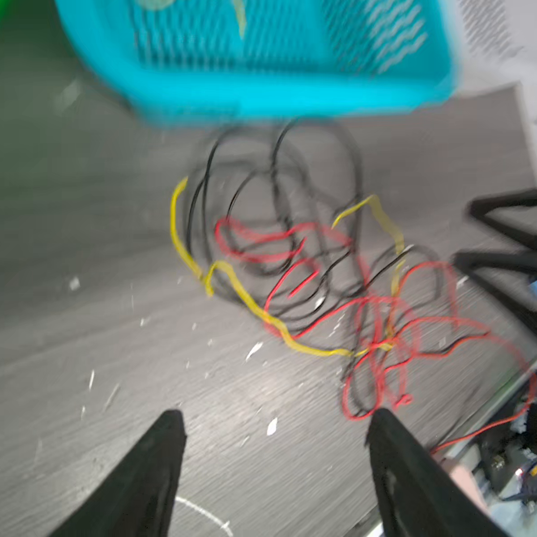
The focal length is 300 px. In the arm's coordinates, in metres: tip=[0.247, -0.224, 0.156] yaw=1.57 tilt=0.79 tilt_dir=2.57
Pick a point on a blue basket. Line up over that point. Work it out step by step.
Blue basket: at (210, 60)
Spot straight below the gripper: (178, 365)
Error right in the image ≈ 0.011 m
Error up in the image ≈ 0.222 m
Image right, in the arm's axes = (cos(yaw), sin(yaw)) = (cos(1.57), sin(1.57)) = (0.001, 1.000)
Image up, in the arm's axes = (-sin(yaw), cos(yaw)) = (-1.000, 0.001)
Move = error right * image right + error up * image up = 0.011 * (0.001, 1.000) + 0.222 * (-1.000, 0.001) = (-0.222, 0.011) m
Goal = tip + move = (0.247, -0.224) + (-0.222, 0.011) = (0.025, -0.213) m
Distance to move = sqrt((-0.222)^2 + 0.011^2) = 0.222 m
Lined up before moving (within 0.02 m)? 0.222 >= 0.02, so no
